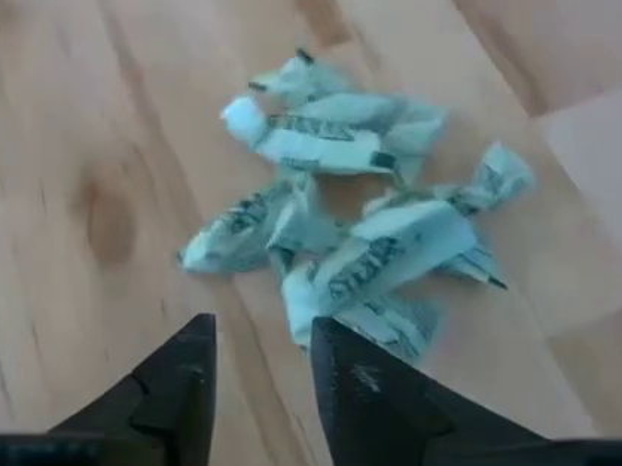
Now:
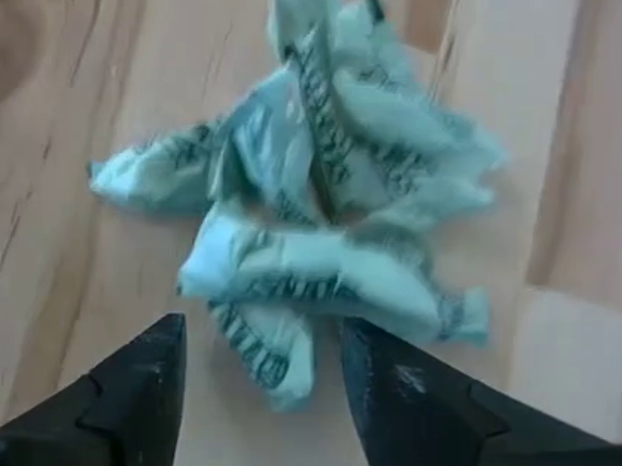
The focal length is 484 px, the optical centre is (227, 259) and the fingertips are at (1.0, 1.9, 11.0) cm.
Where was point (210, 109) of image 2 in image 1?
[244, 189]
